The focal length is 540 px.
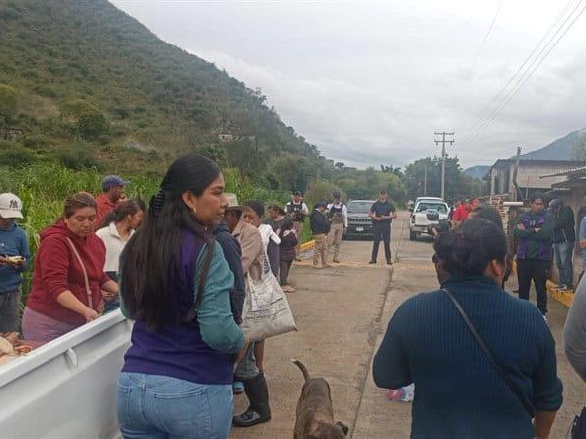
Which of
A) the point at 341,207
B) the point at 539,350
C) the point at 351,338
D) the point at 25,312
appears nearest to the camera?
the point at 539,350

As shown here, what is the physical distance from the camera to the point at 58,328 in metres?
3.30

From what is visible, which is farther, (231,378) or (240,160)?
(240,160)

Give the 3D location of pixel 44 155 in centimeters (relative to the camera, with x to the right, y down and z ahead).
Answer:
(-1444, -371, 3215)

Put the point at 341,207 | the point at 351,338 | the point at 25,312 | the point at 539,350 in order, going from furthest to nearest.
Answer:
the point at 341,207 > the point at 351,338 > the point at 25,312 > the point at 539,350

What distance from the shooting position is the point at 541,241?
6379 millimetres

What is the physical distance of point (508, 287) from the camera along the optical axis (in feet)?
32.1

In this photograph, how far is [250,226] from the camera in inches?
169

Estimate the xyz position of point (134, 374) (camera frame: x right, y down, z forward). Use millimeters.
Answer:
(-560, 547, 1937)

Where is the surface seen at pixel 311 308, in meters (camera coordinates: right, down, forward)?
(0.28, 1.37, 8.28)

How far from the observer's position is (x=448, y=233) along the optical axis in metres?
2.11

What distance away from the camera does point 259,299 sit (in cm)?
387

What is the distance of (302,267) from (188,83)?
5486 centimetres

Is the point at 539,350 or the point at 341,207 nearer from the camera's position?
the point at 539,350

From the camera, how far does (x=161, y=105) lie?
54625 millimetres

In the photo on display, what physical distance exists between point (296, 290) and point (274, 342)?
3144 millimetres

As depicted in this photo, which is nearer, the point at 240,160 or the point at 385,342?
the point at 385,342

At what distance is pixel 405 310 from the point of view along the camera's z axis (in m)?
1.90

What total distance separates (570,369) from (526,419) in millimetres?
4284

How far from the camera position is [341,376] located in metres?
5.40

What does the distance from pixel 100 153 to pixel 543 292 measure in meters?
35.6

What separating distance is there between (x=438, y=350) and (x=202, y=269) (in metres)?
0.85

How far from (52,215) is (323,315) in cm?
396
